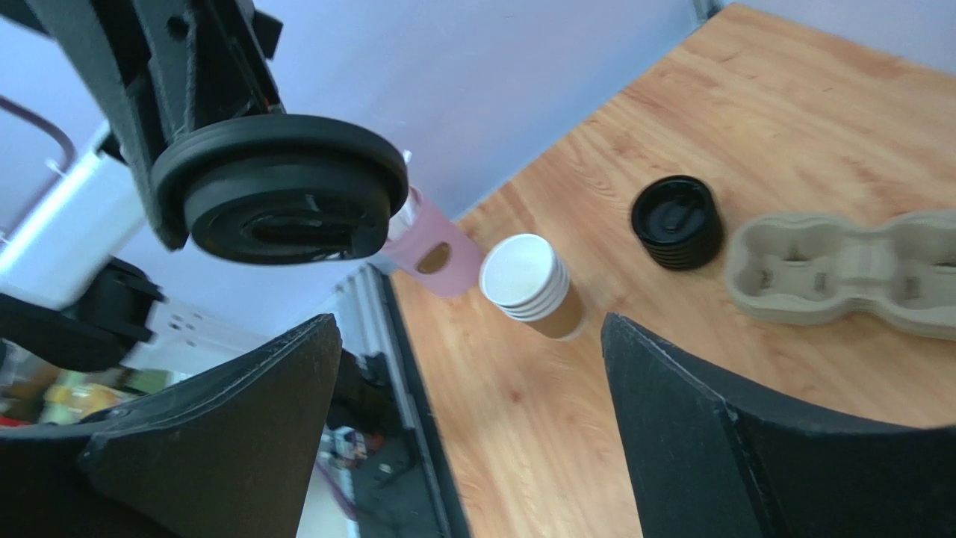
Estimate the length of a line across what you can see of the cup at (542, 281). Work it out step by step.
Actual size ~ 8.3 cm
Opposite edges: (511, 318), (561, 260)
Size in pixels = sqrt((561 - 511)**2 + (318 - 260)**2) = 77 px
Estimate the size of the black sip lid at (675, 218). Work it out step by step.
Actual size ~ 10.6 cm
Opposite edges: (657, 181), (699, 266)
Size in pixels = sqrt((699 - 657)**2 + (266 - 181)**2) = 95 px
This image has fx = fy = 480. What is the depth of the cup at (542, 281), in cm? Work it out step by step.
Distance from the camera = focal length * actual size / size in pixels = 480 * 8.3 / 77 = 51.7 cm
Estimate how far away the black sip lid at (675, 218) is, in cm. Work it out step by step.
Distance from the camera = focal length * actual size / size in pixels = 480 * 10.6 / 95 = 53.6 cm
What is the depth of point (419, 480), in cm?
61.5
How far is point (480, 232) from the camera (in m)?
0.796
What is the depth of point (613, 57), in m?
0.802
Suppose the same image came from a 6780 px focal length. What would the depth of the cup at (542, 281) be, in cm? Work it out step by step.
Distance from the camera = focal length * actual size / size in pixels = 6780 * 8.3 / 77 = 730.8 cm
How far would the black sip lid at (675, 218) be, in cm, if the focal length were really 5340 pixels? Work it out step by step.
Distance from the camera = focal length * actual size / size in pixels = 5340 * 10.6 / 95 = 595.8 cm
